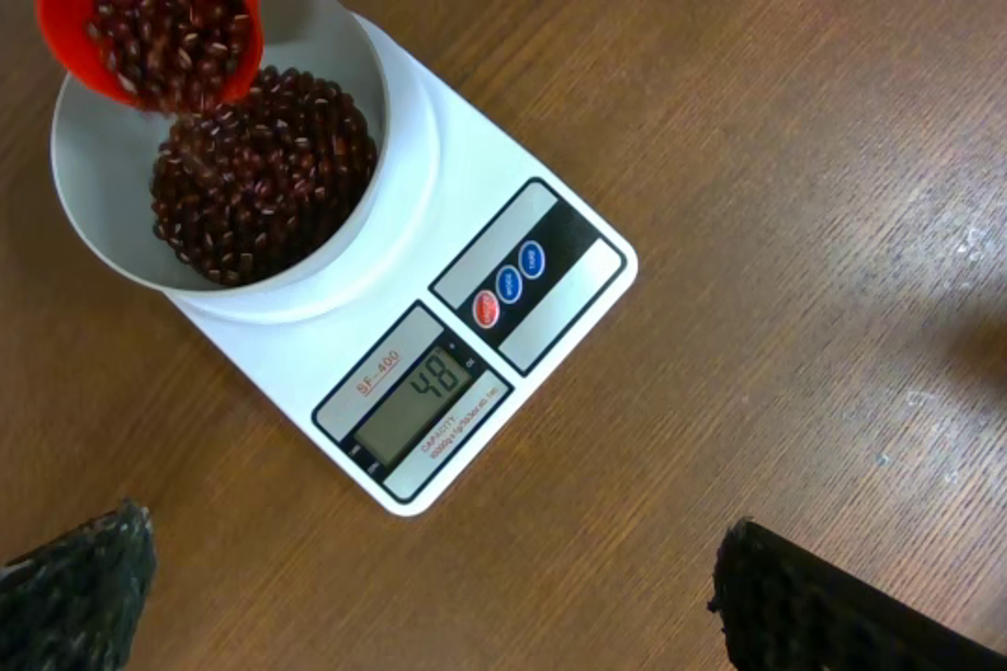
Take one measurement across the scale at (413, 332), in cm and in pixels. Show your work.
Physical size ≈ 15.2 cm
Edges: (269, 397), (504, 132)
Size in pixels = √((504 − 269)² + (397 − 132)²) = 354 px
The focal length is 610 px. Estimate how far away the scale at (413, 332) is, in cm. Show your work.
Depth = focal length × physical size ÷ size in pixels = 610 × 15.2 ÷ 354 = 26.2 cm
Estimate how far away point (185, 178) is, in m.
0.245
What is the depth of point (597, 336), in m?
0.270
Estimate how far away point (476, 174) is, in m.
0.261
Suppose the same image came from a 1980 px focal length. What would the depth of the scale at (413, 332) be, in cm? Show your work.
Depth = focal length × physical size ÷ size in pixels = 1980 × 15.2 ÷ 354 = 85.0 cm
